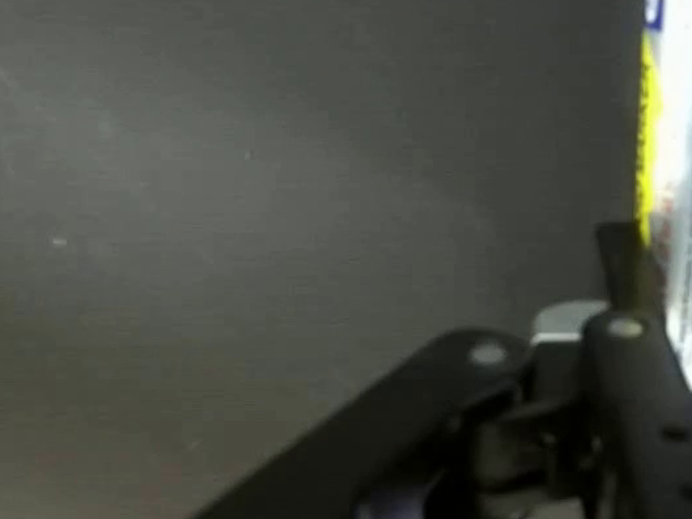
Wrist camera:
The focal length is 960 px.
What's the distance to point (364, 314) from the camera position?
(A) 5.4 in
(B) 8.6 in
(C) 3.4 in
(D) 2.2 in
(B)
How far is point (149, 76) from me, looking through this camera?
(A) 4.8 in
(B) 7.7 in
(C) 3.0 in
(D) 12.4 in
(B)
What's the depth to point (442, 47)?
(A) 10.3 in
(B) 15.1 in
(C) 4.8 in
(D) 7.1 in
(D)
Camera-to-point (302, 306) range?
(A) 8.7 in
(B) 16.4 in
(A)
What depth does the camera see point (353, 66) at?
(A) 30.8 in
(B) 7.3 in
(C) 63.3 in
(D) 15.0 in
(B)
